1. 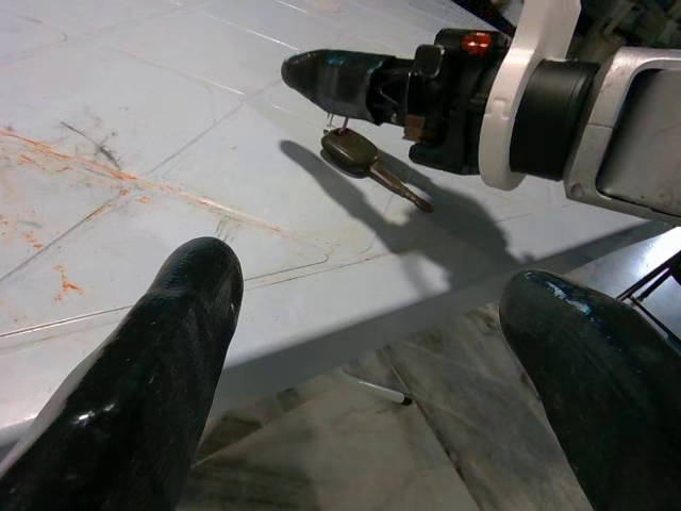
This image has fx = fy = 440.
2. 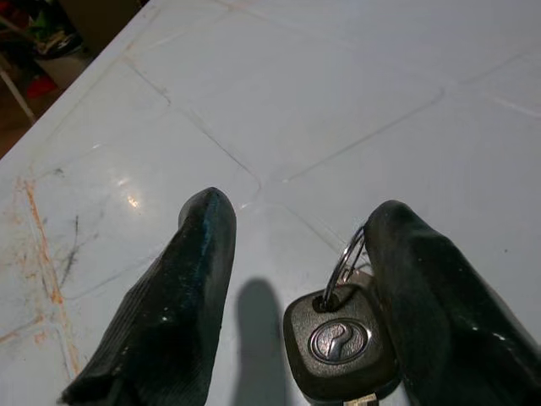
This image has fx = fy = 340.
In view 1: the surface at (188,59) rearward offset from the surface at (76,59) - 41 mm
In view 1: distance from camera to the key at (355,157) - 249 mm
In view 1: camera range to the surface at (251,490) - 786 mm
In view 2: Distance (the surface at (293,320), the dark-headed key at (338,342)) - 16 mm
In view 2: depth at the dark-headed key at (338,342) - 103 mm
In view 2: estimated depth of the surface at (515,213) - 125 mm
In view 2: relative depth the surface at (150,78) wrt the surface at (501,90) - 87 mm
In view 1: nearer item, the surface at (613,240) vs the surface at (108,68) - the surface at (108,68)
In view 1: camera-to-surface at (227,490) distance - 778 mm
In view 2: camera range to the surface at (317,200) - 150 mm
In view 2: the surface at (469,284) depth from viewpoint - 64 mm
